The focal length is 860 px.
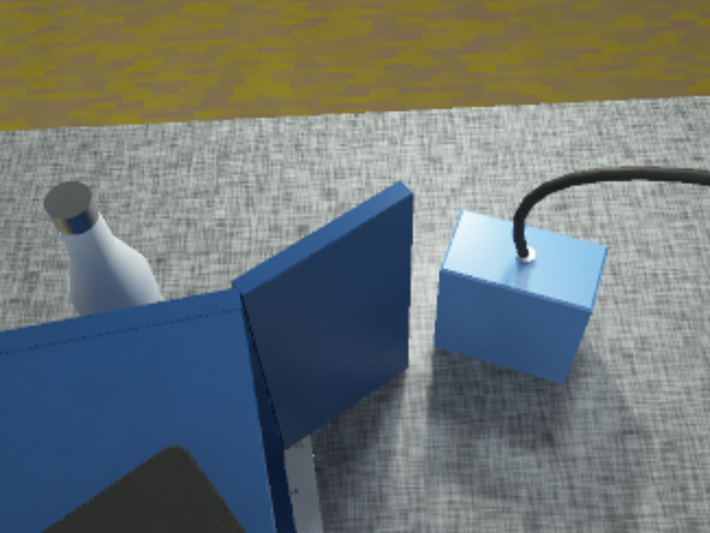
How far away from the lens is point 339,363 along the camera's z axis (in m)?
0.627

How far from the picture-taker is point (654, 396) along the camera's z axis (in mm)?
697

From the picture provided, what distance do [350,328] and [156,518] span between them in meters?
0.225

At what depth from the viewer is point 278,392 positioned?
598 millimetres

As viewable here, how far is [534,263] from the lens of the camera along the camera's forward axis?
631 millimetres

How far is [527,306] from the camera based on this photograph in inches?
24.84

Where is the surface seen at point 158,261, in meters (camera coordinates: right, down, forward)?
(-0.181, -0.005, 0.790)

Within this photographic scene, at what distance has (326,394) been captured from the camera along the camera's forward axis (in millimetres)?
651

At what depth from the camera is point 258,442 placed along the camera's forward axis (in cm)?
43.7

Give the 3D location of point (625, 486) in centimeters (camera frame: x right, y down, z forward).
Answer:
(20.7, 16.8, 65.7)

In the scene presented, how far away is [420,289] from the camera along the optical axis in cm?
76.2

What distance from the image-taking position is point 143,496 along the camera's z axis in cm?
41.4

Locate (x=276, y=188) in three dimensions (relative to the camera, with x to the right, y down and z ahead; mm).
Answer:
(-76, -74, 831)
